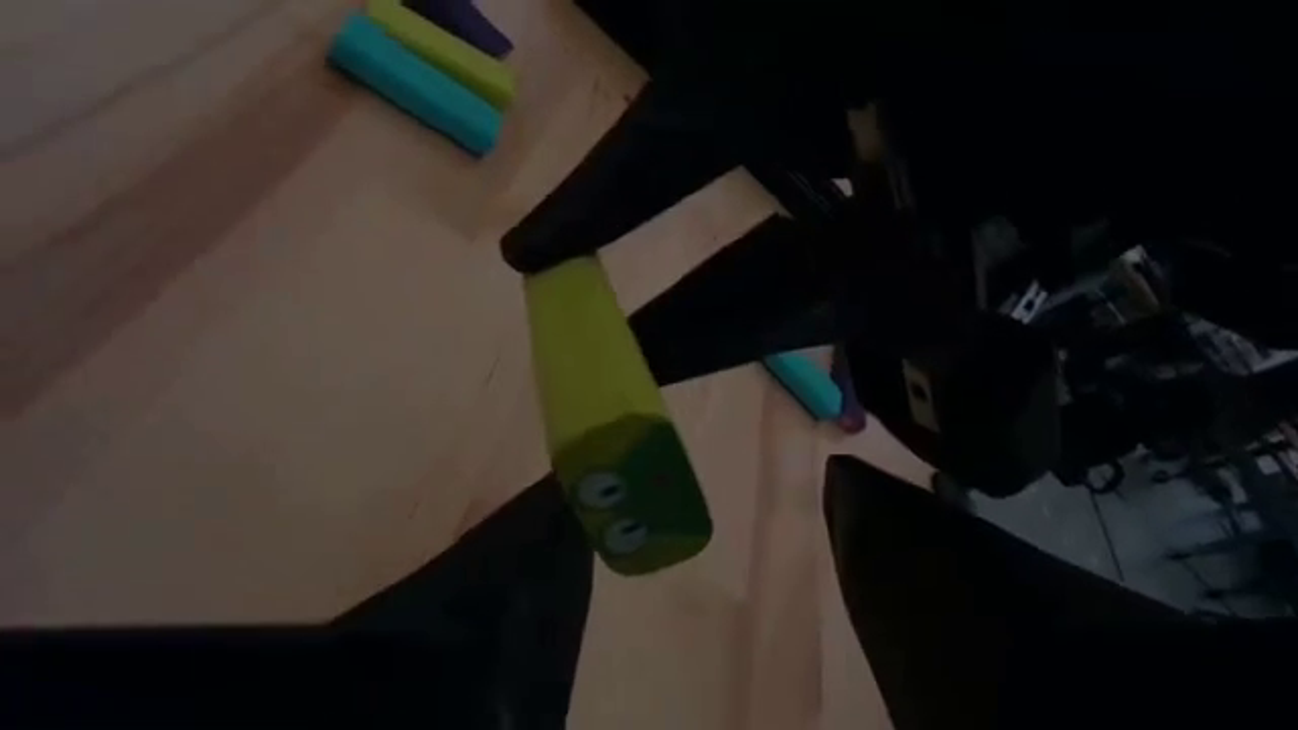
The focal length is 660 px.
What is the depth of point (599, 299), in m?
0.10
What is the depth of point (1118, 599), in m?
0.06
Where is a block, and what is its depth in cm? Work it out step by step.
Position in the image: (368, 53)
Edge pixels: (402, 107), (430, 67)
Size in the image = √((430 - 402)² + (107 - 67)²) = 49 px
Actual size ≈ 2.2 cm
Depth = focal length · actual size / size in the image = 660 · 2.2 / 49 = 29.6 cm
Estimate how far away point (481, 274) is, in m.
0.28
